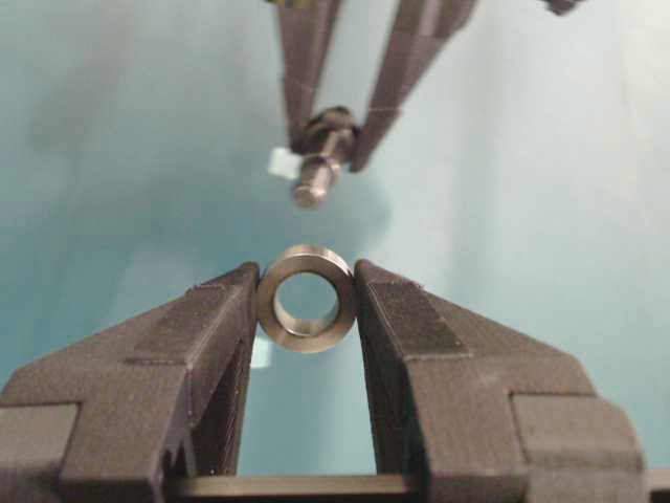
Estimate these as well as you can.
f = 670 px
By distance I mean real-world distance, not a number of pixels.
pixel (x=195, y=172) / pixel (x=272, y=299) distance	13.0cm
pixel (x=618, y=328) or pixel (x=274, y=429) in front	Pixel (x=274, y=429)
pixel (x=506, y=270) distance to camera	29.6cm
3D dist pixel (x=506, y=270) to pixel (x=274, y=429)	12.5cm
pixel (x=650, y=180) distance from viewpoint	34.1cm
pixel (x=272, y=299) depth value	16.1cm
